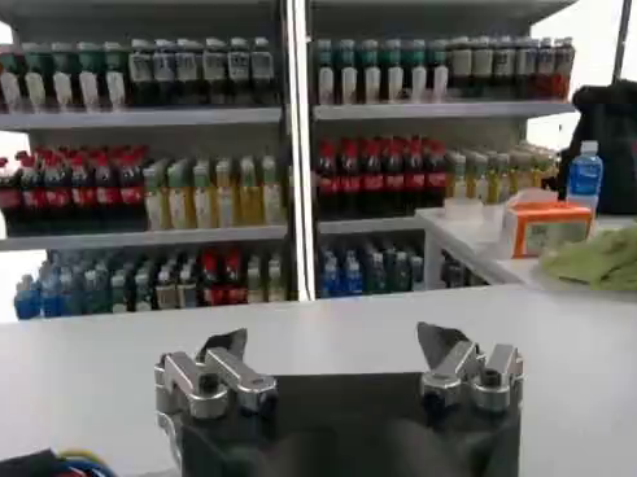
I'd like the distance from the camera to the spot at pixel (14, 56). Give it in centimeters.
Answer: 123.6 cm.
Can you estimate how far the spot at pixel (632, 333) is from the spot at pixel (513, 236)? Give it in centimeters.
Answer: 31.9 cm.
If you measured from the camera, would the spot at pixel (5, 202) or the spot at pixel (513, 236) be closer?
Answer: The spot at pixel (513, 236).
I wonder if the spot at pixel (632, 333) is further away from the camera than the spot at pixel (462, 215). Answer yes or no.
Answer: No.
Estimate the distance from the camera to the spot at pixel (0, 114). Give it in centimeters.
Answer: 124.0 cm.
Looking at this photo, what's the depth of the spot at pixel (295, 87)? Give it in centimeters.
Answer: 114.7 cm.
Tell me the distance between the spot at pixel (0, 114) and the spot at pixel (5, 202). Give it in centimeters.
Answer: 25.4 cm.
